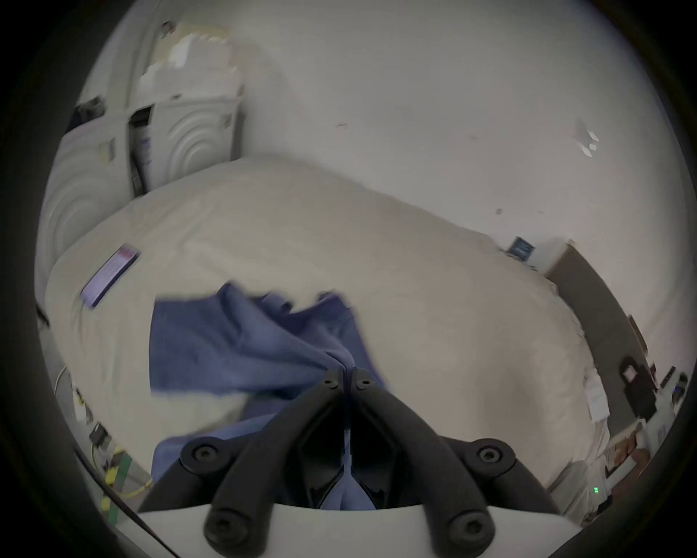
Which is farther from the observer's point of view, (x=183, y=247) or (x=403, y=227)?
(x=403, y=227)

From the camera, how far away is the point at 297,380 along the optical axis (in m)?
0.235

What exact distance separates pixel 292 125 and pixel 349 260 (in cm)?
98.1

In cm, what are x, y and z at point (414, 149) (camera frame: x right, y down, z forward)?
(33.3, -66.2, 88.3)

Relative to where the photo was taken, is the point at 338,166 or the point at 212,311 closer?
the point at 212,311

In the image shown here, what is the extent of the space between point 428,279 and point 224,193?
667 millimetres

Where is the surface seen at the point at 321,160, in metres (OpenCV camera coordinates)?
(-0.155, -0.665, 1.020)

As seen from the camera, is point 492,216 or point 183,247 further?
point 492,216

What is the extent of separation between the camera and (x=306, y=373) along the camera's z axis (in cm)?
24.2

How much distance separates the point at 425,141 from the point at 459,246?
577 millimetres

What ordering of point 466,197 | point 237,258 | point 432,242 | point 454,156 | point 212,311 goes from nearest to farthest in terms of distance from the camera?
point 212,311
point 237,258
point 432,242
point 454,156
point 466,197

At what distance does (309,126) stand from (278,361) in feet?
3.792

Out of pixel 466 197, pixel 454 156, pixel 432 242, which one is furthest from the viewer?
pixel 466 197

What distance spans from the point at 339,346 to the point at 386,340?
9.9 centimetres

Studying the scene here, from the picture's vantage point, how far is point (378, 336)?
13.75 inches

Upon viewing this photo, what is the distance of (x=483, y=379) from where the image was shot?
33.3 cm

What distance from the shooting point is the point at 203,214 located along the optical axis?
0.444 metres

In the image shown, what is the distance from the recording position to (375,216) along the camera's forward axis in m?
0.694

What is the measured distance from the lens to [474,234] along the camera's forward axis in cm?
95.2

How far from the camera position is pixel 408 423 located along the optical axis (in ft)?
0.194

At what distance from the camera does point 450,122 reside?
2.433 feet

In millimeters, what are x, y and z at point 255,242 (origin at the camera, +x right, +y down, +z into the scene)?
(-211, -82, 425)

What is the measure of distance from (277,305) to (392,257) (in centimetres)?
32.8
